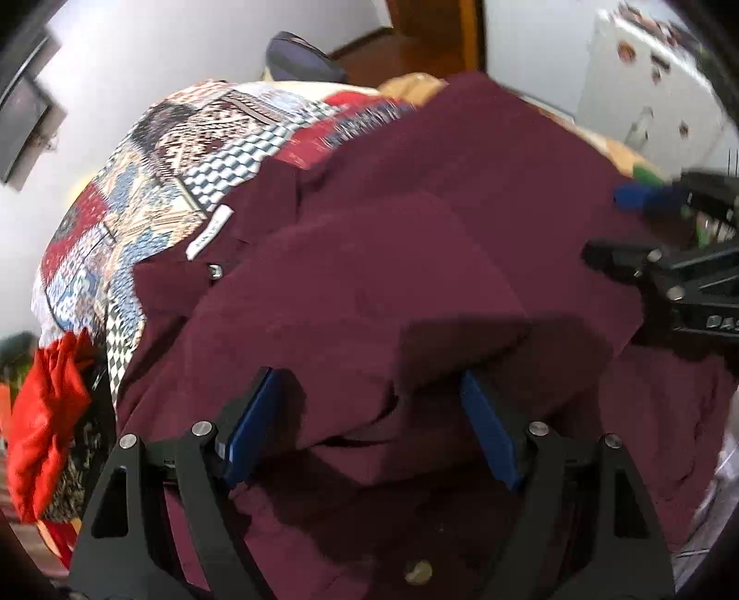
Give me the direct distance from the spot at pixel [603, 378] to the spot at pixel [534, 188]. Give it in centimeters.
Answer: 12.6 centimeters
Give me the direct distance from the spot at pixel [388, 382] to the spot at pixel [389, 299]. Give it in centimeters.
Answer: 3.6 centimeters
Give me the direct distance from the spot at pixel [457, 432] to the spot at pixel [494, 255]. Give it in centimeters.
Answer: 9.2 centimeters
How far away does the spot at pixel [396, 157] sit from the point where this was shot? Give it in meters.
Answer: 0.204 meters
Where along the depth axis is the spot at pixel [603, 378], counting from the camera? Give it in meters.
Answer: 0.092 meters
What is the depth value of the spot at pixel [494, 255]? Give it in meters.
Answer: 0.141 meters
